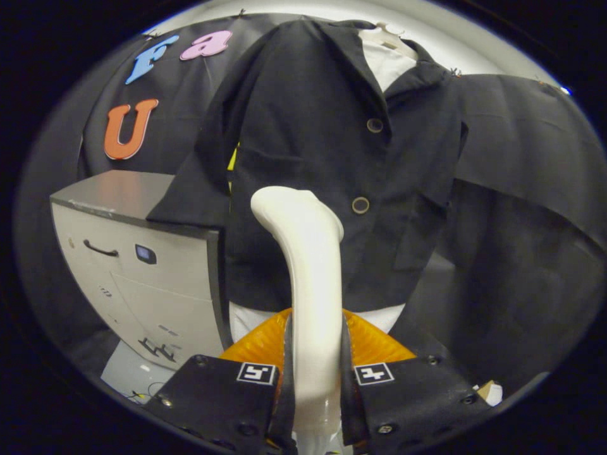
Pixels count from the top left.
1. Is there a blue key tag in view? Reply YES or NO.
NO.
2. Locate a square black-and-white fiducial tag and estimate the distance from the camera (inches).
x=257, y=373, 2 in
